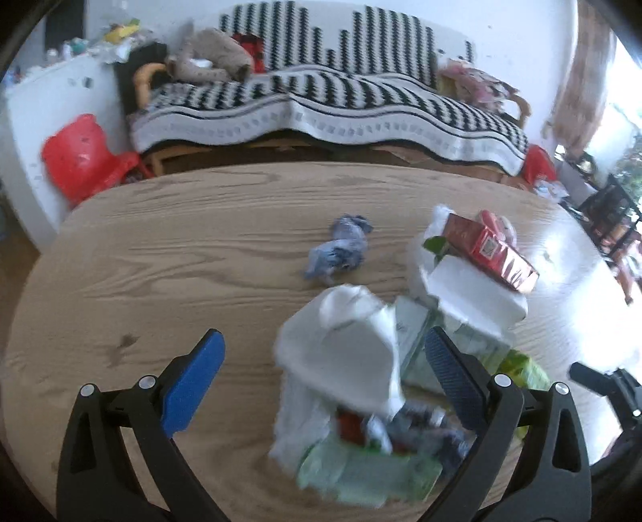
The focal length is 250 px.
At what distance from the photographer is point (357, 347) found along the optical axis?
11.3 centimetres

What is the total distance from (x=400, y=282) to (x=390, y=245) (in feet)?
0.156

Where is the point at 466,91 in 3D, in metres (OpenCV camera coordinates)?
(0.694, -0.811, 0.820)

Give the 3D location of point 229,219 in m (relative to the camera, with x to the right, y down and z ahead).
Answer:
(-0.106, -0.046, 0.266)

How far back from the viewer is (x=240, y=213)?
0.272 meters

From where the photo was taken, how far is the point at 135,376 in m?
0.143

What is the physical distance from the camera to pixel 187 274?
0.214 meters

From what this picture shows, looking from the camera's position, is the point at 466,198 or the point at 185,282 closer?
the point at 185,282

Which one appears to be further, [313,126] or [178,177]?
[313,126]

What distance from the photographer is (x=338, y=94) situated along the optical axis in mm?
671

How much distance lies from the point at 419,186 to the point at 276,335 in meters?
0.292

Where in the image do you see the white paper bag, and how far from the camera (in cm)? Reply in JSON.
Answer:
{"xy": [341, 345], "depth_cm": 11.6}

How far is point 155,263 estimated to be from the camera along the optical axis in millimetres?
218

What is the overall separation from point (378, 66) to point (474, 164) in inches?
26.82

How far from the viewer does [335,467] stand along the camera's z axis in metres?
0.099

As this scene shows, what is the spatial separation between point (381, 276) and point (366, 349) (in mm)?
124

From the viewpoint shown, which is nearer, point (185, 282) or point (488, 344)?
point (488, 344)

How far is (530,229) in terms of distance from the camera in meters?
0.308
